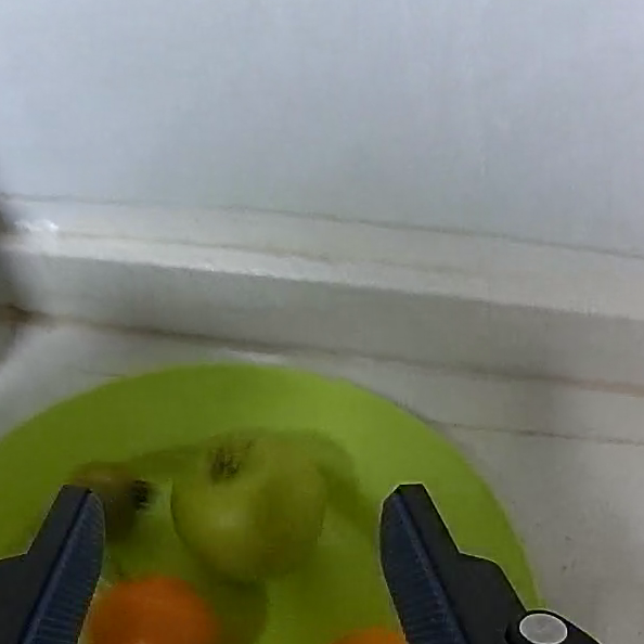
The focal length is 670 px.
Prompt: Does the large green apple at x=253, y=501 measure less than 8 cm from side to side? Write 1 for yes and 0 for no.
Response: 1

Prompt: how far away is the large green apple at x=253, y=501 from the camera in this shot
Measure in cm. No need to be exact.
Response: It's roughly 20 cm from the lens.

